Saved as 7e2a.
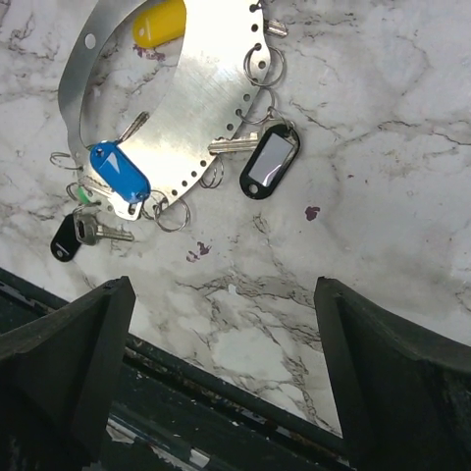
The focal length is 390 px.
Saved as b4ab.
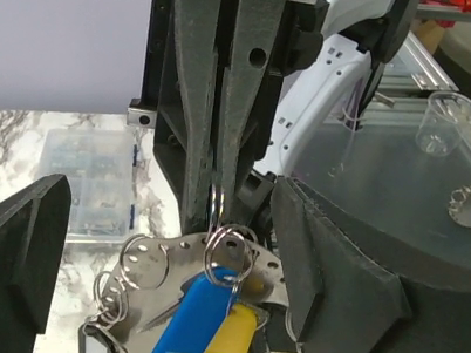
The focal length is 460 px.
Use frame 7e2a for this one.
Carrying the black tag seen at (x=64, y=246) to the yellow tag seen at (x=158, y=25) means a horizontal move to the right in the frame.
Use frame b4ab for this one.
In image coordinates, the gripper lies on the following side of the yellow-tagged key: left.
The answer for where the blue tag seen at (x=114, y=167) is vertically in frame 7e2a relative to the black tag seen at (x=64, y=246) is up.
